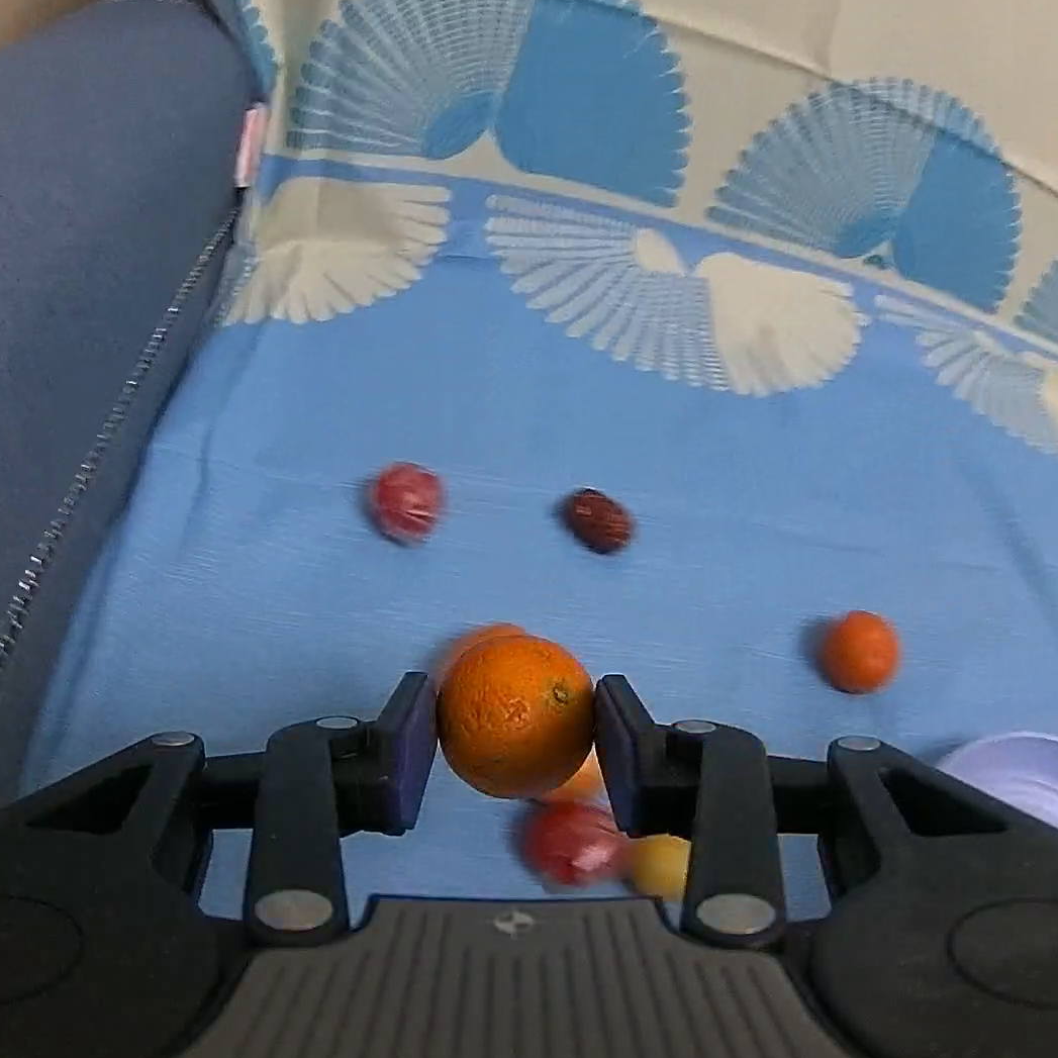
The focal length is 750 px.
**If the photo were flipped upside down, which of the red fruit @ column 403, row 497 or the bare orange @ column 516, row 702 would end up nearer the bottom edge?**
The red fruit

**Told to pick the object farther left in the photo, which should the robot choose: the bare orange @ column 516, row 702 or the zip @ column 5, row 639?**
The zip

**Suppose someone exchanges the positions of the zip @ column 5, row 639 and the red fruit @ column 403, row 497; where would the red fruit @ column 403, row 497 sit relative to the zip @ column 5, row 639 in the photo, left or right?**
Left

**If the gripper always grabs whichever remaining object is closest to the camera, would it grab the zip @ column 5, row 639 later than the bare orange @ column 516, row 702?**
Yes

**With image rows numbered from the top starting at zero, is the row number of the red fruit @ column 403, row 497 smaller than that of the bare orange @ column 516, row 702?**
Yes

